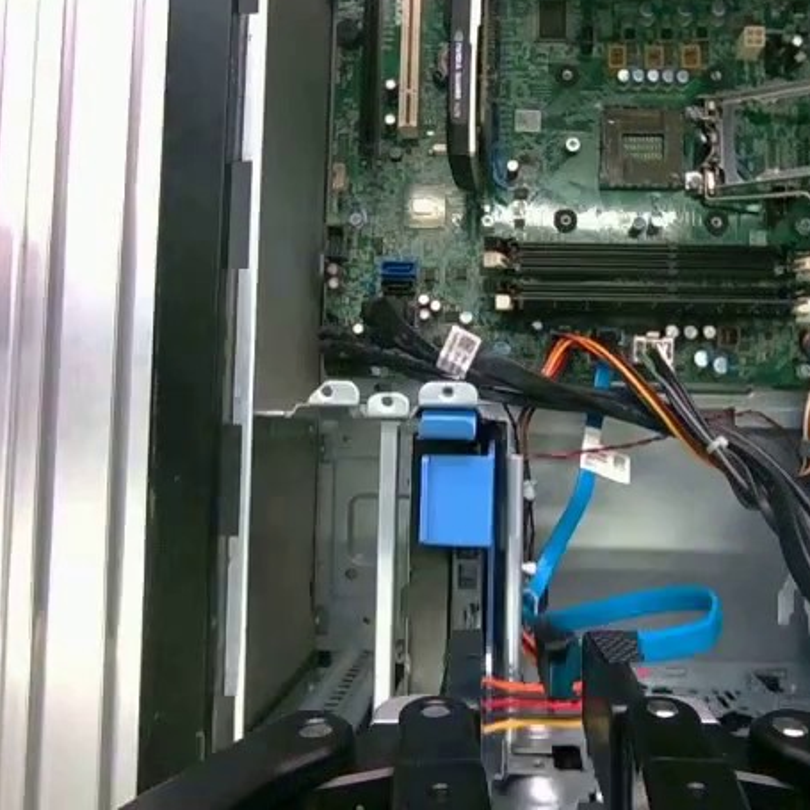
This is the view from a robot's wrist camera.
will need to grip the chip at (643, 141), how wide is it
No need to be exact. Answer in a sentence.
The width across the chip at (643, 141) works out to 4 cm.
